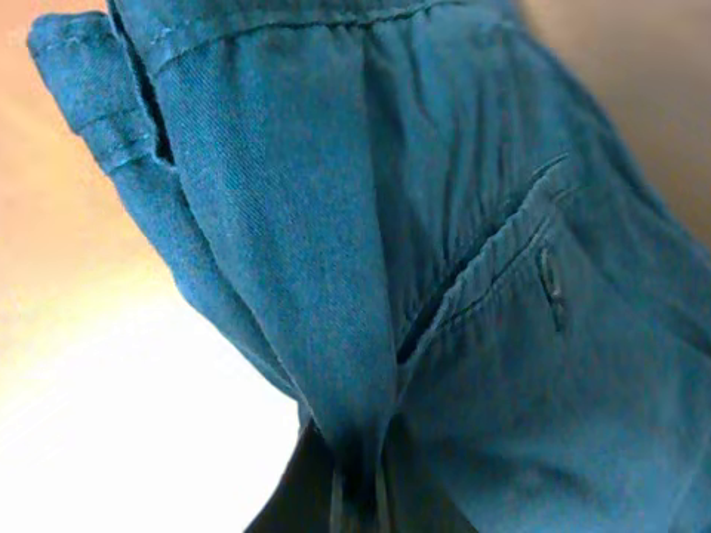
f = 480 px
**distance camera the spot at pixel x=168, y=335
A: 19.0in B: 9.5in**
B

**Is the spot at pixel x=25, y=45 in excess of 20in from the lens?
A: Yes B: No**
B

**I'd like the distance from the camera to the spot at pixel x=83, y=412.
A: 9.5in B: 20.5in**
A

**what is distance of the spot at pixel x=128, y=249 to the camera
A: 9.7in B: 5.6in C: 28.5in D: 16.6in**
A

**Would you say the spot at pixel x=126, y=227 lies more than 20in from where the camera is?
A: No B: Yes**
A

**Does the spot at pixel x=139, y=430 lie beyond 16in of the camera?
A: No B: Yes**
A

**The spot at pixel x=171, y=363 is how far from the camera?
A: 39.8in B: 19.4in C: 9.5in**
C

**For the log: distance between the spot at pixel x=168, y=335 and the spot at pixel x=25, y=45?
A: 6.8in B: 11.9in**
A

